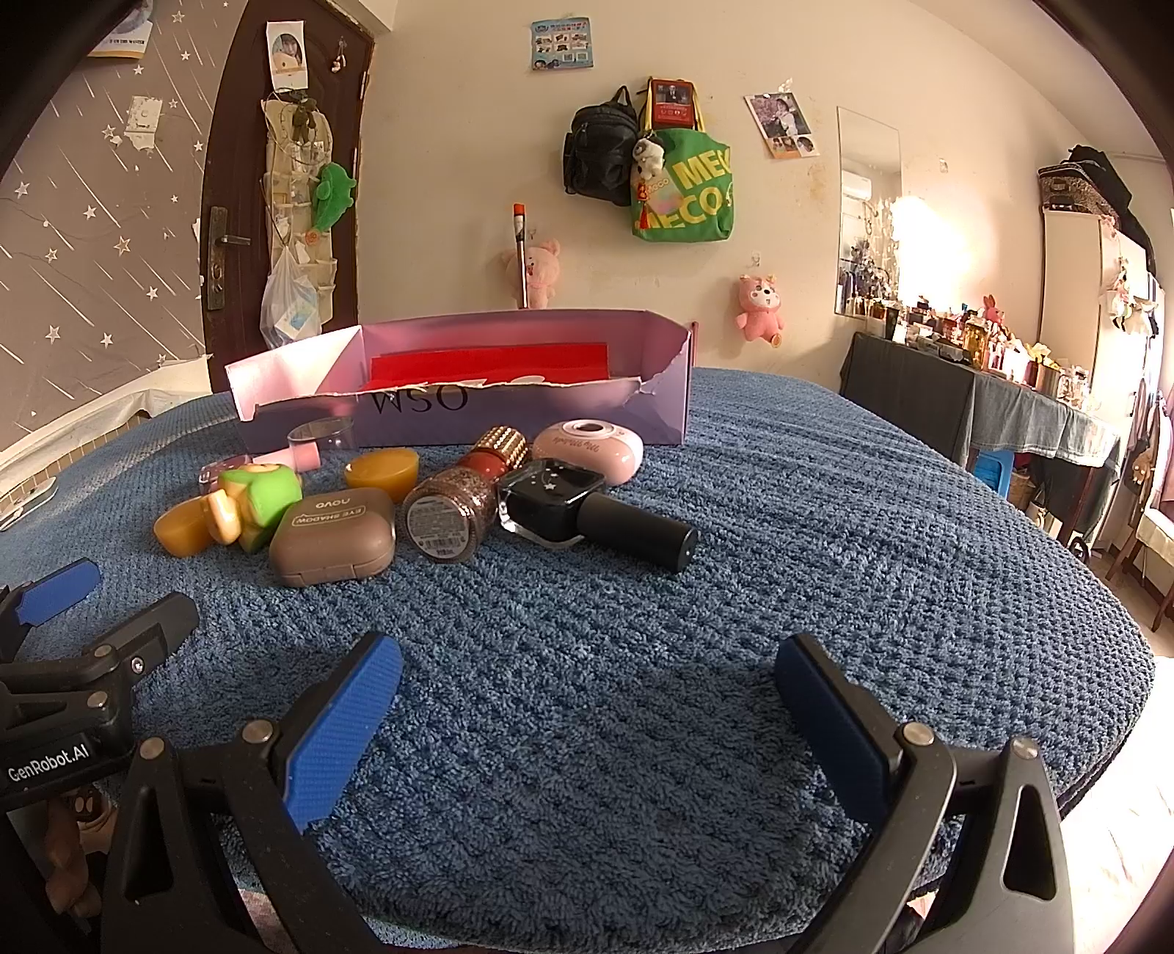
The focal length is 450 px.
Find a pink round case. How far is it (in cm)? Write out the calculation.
Location: (588, 448)
Edges: (543, 430), (640, 464)
Apparent span = sqrt((640 - 543)^2 + (464 - 430)^2) = 103 px
Physical span: about 4.9 cm
Depth = focal length * physical span / apparent span = 450 * 4.9 / 103 = 21.4 cm
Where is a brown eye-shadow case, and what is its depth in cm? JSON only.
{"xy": [334, 536], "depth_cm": 13.6}
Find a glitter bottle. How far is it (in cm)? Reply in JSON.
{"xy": [459, 500], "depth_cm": 15.0}
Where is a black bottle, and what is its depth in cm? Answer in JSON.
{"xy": [595, 514], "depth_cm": 15.9}
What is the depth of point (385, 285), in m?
1.36
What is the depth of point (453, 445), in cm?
26.1
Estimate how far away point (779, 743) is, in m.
0.09
